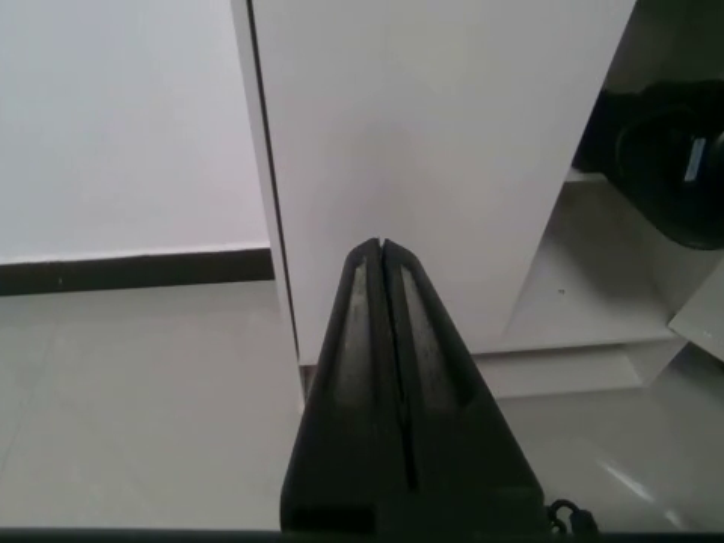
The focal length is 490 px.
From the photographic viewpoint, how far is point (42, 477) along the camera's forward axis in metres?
0.539

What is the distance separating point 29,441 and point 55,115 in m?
0.382

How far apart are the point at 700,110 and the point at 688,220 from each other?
0.078 m

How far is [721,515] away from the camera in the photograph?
55.8 cm

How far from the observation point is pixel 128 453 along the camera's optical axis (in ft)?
1.835

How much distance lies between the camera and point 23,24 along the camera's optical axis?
0.451 metres

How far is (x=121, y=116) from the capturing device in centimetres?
52.3

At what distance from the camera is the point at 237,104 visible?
1.722 feet

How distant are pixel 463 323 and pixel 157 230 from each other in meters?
0.410

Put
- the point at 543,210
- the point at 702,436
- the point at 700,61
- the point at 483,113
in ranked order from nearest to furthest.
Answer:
the point at 483,113
the point at 543,210
the point at 700,61
the point at 702,436

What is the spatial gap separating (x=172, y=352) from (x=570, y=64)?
557 mm

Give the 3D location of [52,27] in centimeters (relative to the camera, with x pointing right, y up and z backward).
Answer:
(-29.9, 23.5, -45.6)

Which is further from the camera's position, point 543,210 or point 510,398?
point 510,398

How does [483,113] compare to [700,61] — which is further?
[700,61]

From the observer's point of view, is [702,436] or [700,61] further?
[702,436]

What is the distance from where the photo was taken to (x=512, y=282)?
446 mm

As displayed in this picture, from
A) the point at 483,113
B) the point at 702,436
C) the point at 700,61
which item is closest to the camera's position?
the point at 483,113

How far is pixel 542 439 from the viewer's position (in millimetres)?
602

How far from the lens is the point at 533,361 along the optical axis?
2.122ft

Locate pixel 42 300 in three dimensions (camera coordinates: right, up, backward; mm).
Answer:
(-456, -42, -675)

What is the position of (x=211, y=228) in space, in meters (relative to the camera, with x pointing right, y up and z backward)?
(-0.200, 0.057, -0.641)

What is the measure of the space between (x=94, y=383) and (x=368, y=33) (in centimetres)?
55.8

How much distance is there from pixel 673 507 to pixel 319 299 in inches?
18.83
